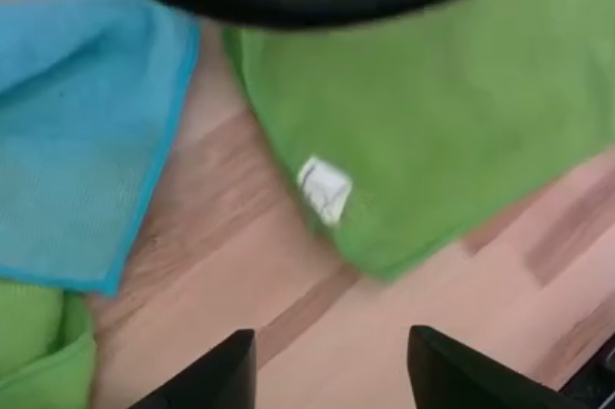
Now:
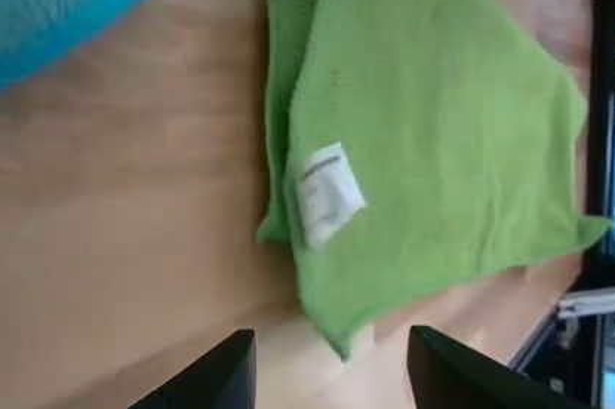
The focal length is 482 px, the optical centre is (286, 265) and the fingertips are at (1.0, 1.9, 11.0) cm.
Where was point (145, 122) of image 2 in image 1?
[210, 206]
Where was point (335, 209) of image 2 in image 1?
[326, 198]
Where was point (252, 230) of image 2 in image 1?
[307, 228]
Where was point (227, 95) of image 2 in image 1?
[251, 160]
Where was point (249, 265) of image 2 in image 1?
[317, 250]
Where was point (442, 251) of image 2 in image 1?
[529, 146]
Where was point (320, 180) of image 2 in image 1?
[310, 185]
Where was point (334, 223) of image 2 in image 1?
[333, 205]
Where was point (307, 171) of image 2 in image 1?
[301, 184]
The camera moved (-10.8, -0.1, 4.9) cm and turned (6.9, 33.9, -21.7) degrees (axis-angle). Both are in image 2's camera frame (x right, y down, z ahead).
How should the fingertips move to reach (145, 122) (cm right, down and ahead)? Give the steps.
Same point in image 1: (210, 206)
Lens distortion: small
Without the rotation = (210, 206) rotated by (-6.9, -33.9, 21.7) degrees = (-119, 158)
Parallax in x = -119 - 145 = -264 px
Pixels from centre = -119 - 286 = -405 px
Depth = (focal length * move right - pixels from centre * move ahead) / parallax = (482 * (-10.8) - (-405) * 4.9) / (-264) = (-5205.6 - (-1984.5)) / (-264) = -3221.1 / (-264) = 12.2 cm
Right of the camera = (x - centre x) * depth / focal length = (145 - 286) * 12.2 / 482 = -3.6 cm
Down from the camera = (y - centre y) * depth / focal length = (122 - 265) * 12.2 / 482 = -3.6 cm
Offset = (right, down, depth) - fingertips = (-3.6, -3.6, 12.2) - (1.0, 1.9, 11.0) = (-4.6, -5.5, 1.2) cm
Between the fingers? no
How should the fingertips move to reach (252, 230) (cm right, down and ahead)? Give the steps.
Same point in image 1: (307, 228)
Lens distortion: small
Without the rotation = (307, 228) rotated by (-6.9, -33.9, 21.7) degrees = (3, 236)
Parallax in x = 3 - 252 = -249 px
Pixels from centre = 3 - 286 = -283 px
Depth = (focal length * move right - pixels from centre * move ahead) / parallax = (482 * (-10.8) - (-283) * 4.9) / (-249) = (-5205.6 - (-1386.7)) / (-249) = -3818.9 / (-249) = 15.3 cm
Right of the camera = (x - centre x) * depth / focal length = (252 - 286) * 15.3 / 482 = -1.1 cm
Down from the camera = (y - centre y) * depth / focal length = (230 - 265) * 15.3 / 482 = -1.1 cm
Offset = (right, down, depth) - fingertips = (-1.1, -1.1, 15.3) - (1.0, 1.9, 11.0) = (-2.1, -3.0, 4.3) cm
Between the fingers? no
